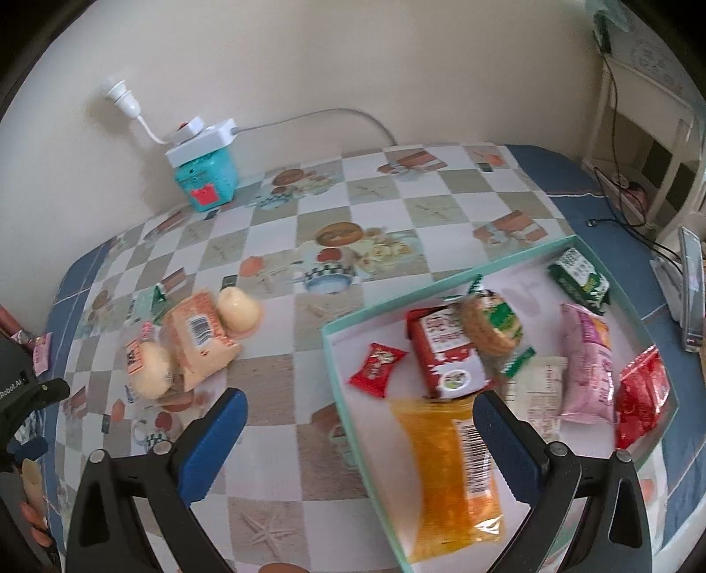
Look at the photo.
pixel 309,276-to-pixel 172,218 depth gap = 11.8cm
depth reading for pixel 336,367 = 21.0cm
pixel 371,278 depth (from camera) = 25.6cm
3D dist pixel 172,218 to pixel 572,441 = 62.0cm
